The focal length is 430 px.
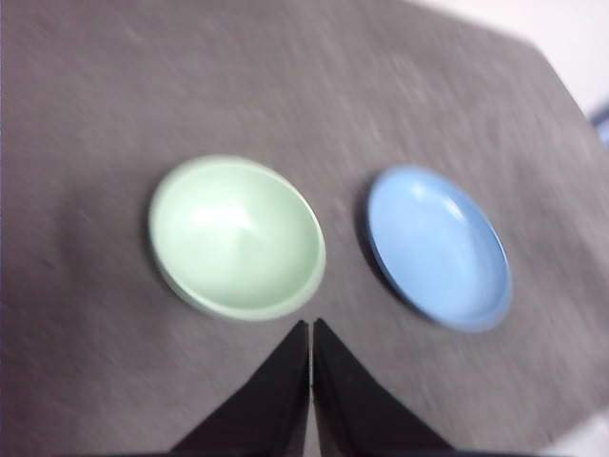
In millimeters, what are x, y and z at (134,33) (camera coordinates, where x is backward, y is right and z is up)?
(-445, -181, 200)

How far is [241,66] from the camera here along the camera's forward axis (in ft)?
1.64

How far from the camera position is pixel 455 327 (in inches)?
18.32

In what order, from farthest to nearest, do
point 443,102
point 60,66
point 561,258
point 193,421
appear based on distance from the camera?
point 443,102 → point 561,258 → point 60,66 → point 193,421

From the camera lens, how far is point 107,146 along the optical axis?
1.209ft

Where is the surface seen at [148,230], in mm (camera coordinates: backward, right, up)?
(-350, -131, -1)

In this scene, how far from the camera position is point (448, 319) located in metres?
0.45

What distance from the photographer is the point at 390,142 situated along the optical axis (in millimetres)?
571

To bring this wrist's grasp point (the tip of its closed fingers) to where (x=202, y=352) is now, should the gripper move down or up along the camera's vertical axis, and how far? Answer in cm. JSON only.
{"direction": "down", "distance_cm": 6.3}

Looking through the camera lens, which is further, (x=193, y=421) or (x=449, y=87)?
(x=449, y=87)

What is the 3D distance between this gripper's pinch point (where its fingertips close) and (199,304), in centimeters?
18.4

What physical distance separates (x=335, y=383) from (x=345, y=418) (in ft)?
0.04

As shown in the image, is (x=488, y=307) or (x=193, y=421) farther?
(x=488, y=307)

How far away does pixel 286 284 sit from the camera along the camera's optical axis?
0.35 m

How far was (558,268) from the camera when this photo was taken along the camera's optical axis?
621 millimetres

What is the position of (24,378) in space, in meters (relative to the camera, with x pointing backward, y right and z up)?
(-0.265, -0.176, -0.092)

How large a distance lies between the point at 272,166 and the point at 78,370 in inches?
10.02

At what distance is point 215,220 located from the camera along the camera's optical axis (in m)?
0.37

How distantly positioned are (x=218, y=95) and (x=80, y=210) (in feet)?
0.65

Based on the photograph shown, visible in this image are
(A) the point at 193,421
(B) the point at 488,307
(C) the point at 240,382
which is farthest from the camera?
(B) the point at 488,307

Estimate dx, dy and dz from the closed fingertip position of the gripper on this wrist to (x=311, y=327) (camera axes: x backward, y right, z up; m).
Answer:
(-0.223, -0.001, -0.050)

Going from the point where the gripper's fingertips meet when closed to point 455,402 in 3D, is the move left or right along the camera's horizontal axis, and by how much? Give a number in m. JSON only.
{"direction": "right", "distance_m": 0.137}

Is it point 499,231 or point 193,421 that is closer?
point 193,421

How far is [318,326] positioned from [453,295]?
395 millimetres

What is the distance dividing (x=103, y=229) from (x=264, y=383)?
289 mm

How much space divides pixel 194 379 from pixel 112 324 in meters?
0.07

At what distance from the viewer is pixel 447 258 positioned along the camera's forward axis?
509mm
